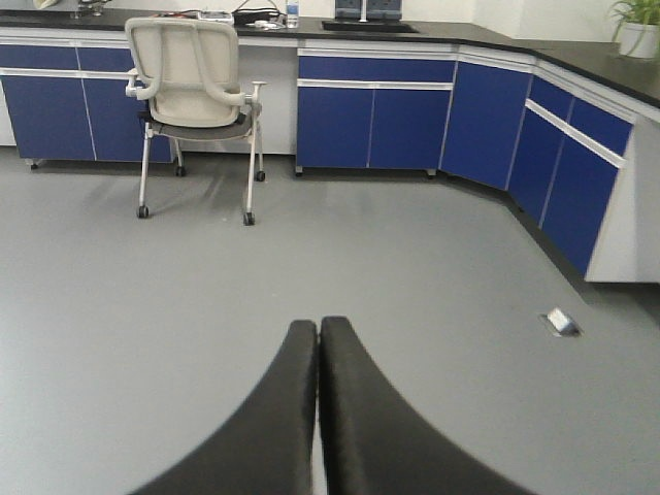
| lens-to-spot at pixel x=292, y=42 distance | 2.41 meters |
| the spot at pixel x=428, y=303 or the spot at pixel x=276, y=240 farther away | The spot at pixel x=276, y=240 |
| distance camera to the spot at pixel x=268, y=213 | 2.37 meters |
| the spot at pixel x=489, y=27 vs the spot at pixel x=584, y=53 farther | The spot at pixel x=489, y=27 |
